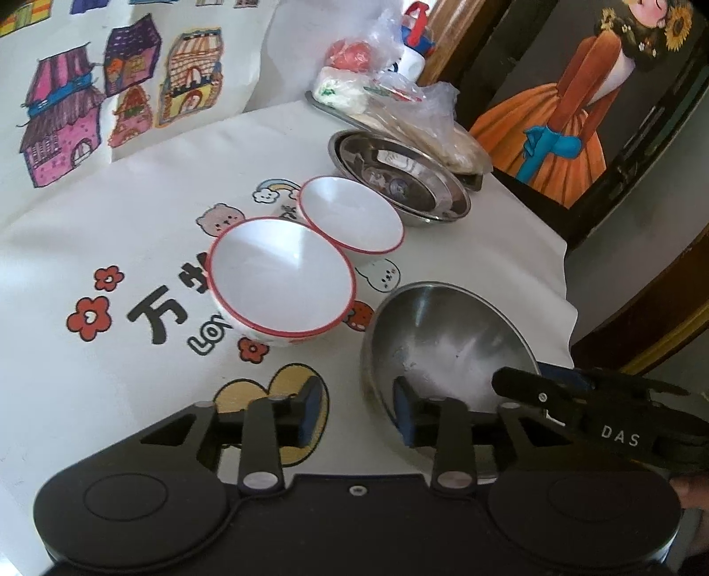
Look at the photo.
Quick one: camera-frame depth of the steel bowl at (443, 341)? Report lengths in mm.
190 millimetres.
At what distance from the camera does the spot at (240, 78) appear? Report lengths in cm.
29.3 centimetres.
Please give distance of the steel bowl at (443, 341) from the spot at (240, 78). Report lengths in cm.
34.8 centimetres.
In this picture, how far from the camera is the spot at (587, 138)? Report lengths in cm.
79.5 centimetres.
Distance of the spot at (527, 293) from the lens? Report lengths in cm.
35.6 centimetres.
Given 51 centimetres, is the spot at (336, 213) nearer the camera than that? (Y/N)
Y.
